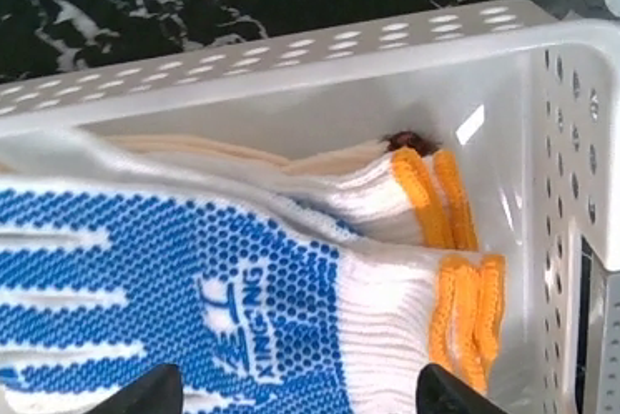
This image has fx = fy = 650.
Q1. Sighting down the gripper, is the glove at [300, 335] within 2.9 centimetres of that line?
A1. No

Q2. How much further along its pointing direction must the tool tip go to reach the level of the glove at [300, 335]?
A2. Approx. 0.061 metres

